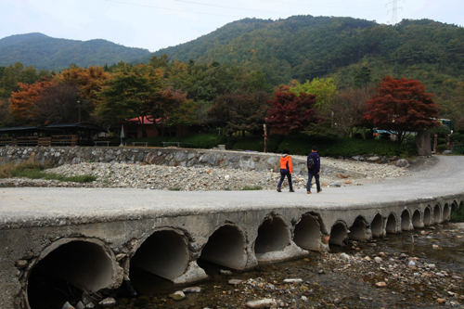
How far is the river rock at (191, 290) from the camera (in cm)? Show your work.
Edge pixels: (182, 290), (201, 289)
Actual size ≈ 30.4 cm
Size in pixels = √((201 − 182)² + (290 − 289)²) = 19 px
Focal length ≈ 330 px
Depth = focal length × actual size ÷ size in pixels = 330 × 30.4 ÷ 19 = 528.0 cm
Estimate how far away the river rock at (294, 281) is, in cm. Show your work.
Edge pixels: (283, 280), (302, 280)
Actual size ≈ 34.8 cm
Size in pixels = 302 − 283 = 19 px
Depth = focal length × actual size ÷ size in pixels = 330 × 34.8 ÷ 19 = 604.4 cm
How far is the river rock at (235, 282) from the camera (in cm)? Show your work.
Edge pixels: (227, 282), (243, 282)
Actual size ≈ 26.5 cm
Size in pixels = 243 − 227 = 16 px
Depth = focal length × actual size ÷ size in pixels = 330 × 26.5 ÷ 16 = 546.6 cm
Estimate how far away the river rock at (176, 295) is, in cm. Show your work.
Edge pixels: (168, 295), (185, 295)
Actual size ≈ 26.1 cm
Size in pixels = 185 − 168 = 17 px
Depth = focal length × actual size ÷ size in pixels = 330 × 26.1 ÷ 17 = 506.6 cm
